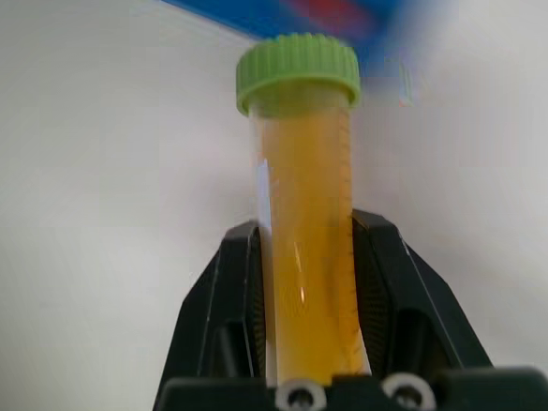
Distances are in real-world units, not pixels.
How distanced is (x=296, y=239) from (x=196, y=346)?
0.113ft

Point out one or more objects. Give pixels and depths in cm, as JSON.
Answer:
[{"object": "green cap", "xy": [299, 68], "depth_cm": 8.2}]

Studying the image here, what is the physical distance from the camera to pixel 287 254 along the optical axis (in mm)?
86

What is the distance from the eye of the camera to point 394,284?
0.07m

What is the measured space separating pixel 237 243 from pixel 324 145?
30 millimetres

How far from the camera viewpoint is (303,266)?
0.279ft

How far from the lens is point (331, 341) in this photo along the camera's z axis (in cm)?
8.5

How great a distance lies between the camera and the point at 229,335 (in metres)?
0.06

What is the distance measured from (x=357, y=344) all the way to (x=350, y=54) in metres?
0.07

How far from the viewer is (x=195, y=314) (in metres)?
0.07

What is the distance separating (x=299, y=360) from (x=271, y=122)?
0.183 ft

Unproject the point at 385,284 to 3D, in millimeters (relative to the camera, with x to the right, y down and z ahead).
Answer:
(20, 14, 67)

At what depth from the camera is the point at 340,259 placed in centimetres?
8.7

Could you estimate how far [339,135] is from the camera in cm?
8.8

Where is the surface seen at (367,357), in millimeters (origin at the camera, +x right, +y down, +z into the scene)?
(21, 33, 81)
